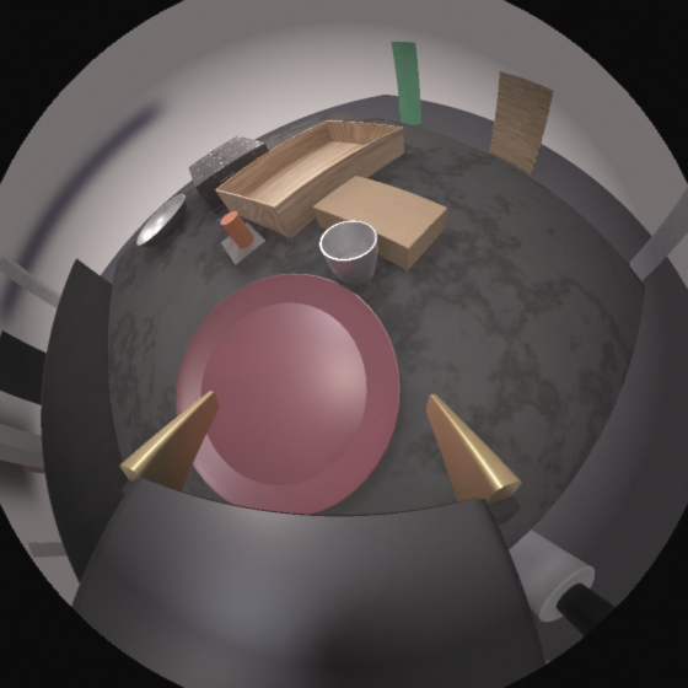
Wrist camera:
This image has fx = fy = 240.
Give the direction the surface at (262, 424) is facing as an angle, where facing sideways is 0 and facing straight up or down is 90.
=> 90 deg.
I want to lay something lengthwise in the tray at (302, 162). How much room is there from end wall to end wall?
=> 31 centimeters.
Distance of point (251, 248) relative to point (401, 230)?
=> 21 centimeters.
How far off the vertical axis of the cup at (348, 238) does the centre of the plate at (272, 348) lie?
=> 17 centimeters.
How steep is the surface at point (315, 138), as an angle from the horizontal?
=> 90 deg.
